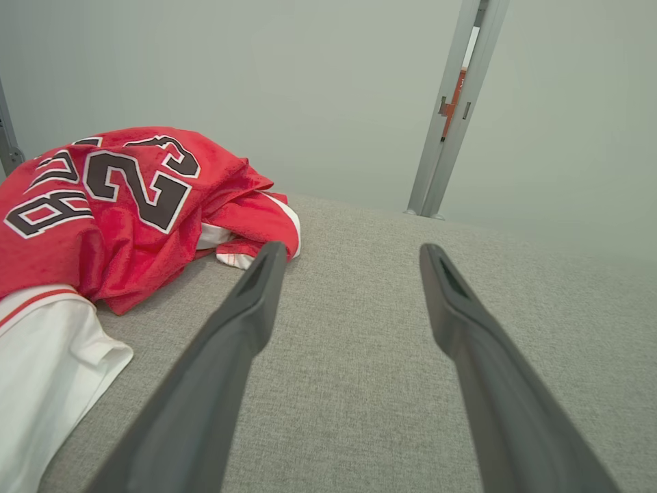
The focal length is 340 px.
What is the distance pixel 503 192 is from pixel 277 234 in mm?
644

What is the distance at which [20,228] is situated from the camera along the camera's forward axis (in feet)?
0.672

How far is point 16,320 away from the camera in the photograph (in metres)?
0.191

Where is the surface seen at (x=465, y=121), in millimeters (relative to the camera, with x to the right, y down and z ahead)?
(285, -261, 680)

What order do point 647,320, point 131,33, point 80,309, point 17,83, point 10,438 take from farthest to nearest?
point 17,83, point 131,33, point 647,320, point 80,309, point 10,438

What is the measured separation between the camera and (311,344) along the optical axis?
24.8 cm

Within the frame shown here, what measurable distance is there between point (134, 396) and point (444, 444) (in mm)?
189

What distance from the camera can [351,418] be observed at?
0.684ft

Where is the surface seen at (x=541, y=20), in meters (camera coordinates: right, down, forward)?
(0.389, -0.413, 0.572)

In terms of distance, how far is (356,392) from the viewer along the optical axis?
8.73 inches

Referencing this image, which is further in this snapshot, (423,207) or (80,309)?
(423,207)

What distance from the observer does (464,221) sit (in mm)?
794

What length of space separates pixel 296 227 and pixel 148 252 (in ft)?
0.416

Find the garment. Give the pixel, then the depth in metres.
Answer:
(72,225), 0.216 metres

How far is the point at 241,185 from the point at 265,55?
0.456 metres

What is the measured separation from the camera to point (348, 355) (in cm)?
24.4

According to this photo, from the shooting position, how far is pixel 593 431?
215 mm

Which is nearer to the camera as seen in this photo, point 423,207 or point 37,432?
point 37,432
